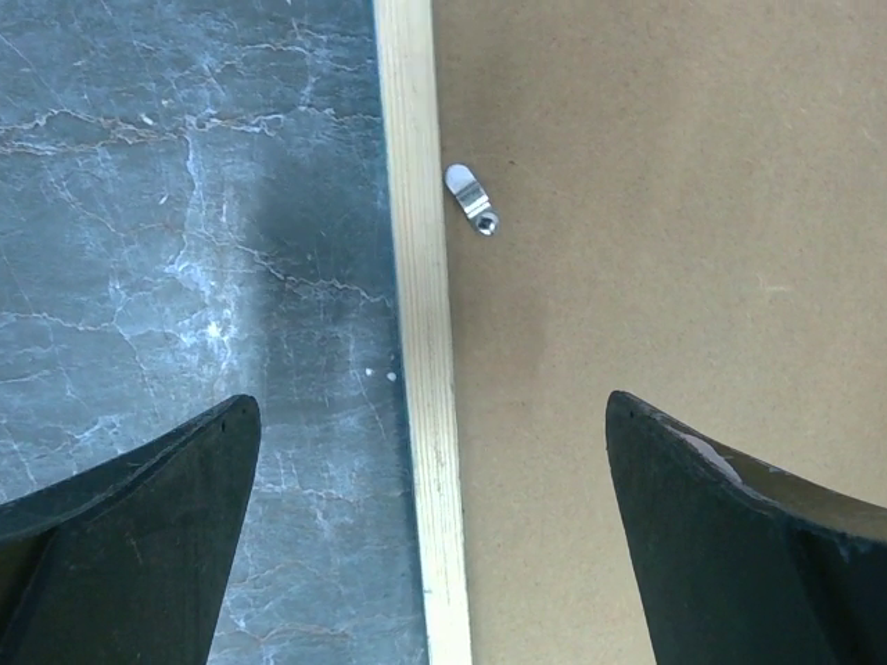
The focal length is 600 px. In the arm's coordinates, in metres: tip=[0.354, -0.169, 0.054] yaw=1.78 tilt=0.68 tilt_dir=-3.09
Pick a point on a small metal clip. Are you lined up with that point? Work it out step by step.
Small metal clip: at (463, 183)
Spot straight below the gripper: (415, 368)
Error right in the picture ~ 0.015 m
Error up in the picture ~ 0.056 m
Picture right, in the arm's axes = (cos(yaw), sin(yaw)) = (cos(1.78), sin(1.78)) = (-0.208, 0.978)
Picture up, in the arm's axes = (-sin(yaw), cos(yaw)) = (-0.978, -0.208)
Move = error right * picture right + error up * picture up = 0.015 * (-0.208, 0.978) + 0.056 * (-0.978, -0.208) = (-0.058, 0.003) m
Goal = tip + move = (0.354, -0.169) + (-0.058, 0.003) = (0.296, -0.166) m
Distance to move = sqrt((-0.058)**2 + 0.003**2) = 0.058 m
Lined up (within 0.02 m)? 0.058 >= 0.02, so no
